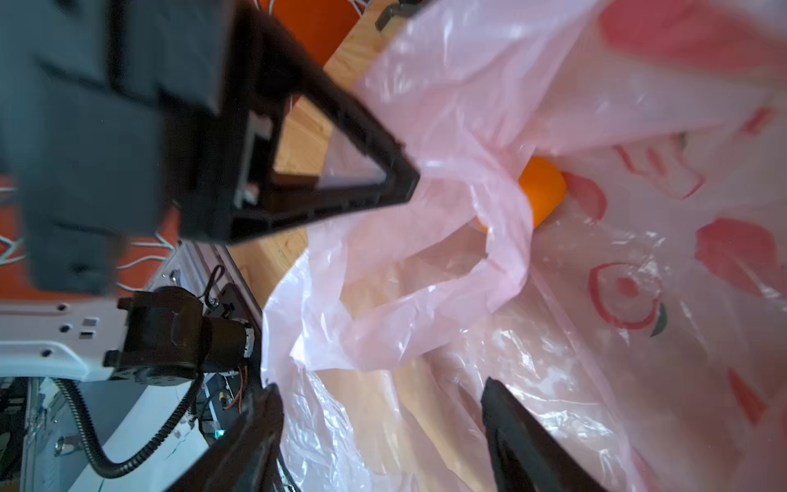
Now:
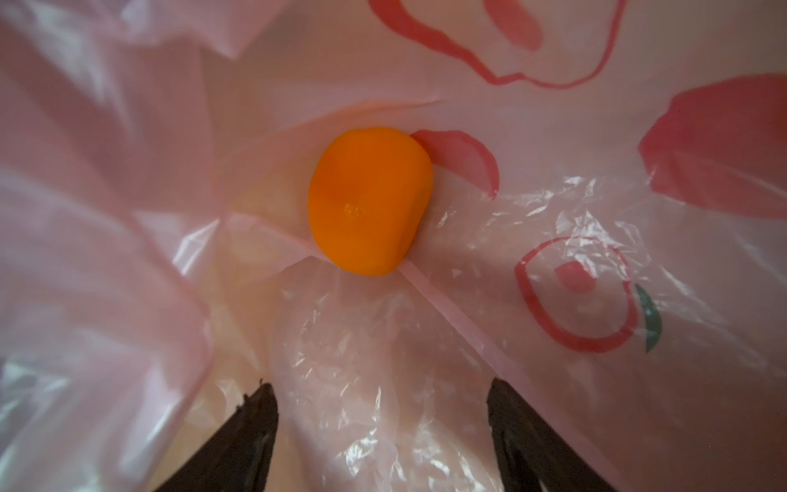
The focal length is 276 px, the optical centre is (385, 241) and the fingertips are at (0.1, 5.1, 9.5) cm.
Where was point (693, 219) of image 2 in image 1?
[708, 279]
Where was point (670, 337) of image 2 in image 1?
[667, 333]
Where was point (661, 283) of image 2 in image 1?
[676, 306]
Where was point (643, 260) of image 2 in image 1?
[671, 291]
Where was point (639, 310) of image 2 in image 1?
[656, 315]
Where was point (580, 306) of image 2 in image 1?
[622, 302]
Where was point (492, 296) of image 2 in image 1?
[566, 280]
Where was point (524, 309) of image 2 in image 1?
[586, 293]
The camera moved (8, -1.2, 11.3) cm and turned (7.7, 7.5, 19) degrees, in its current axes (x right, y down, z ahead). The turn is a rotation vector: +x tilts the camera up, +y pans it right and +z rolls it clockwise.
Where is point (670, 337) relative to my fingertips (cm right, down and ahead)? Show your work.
Same point in image 1: (667, 333)
Lens distortion: small
Corrected for the turn = (667, 333) rotated by (-7.7, -7.5, -19) degrees = (627, 277)
Parallax in y = 277 - 337 = -60 px
Pixels from centre = 277 - 241 = 36 px
Depth = (focal length * move down - pixels from centre * move ahead) / parallax = (276 * (-1.2) - 36 * 11.3) / (-60) = (-331.2 - 406.8) / (-60) = -738 / (-60) = 12.3 cm
Right of the camera: about 12.8 cm
Down from the camera: about 4.0 cm
From the fingertips = (right, down, depth) - fingertips = (12.8, 4.0, 12.3) - (0.1, 5.1, 9.5) = (12.7, -1.1, 2.8) cm
Between the fingers? no
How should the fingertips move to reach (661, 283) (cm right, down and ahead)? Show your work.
Same point in image 1: (676, 306)
Lens distortion: small
Corrected for the turn = (676, 306) rotated by (-7.7, -7.5, -19) degrees = (623, 251)
Parallax in x = 623 - 661 = -38 px
Pixels from centre = 623 - 385 = 238 px
Depth = (focal length * move right - pixels from centre * move ahead) / parallax = (276 * 8 - 238 * 11.3) / (-38) = (2208 - 2689.4) / (-38) = -481.4 / (-38) = 12.7 cm
Right of the camera: about 12.8 cm
Down from the camera: about 1.8 cm
From the fingertips = (right, down, depth) - fingertips = (12.8, 1.8, 12.7) - (0.1, 5.1, 9.5) = (12.7, -3.3, 3.2) cm
Between the fingers? no
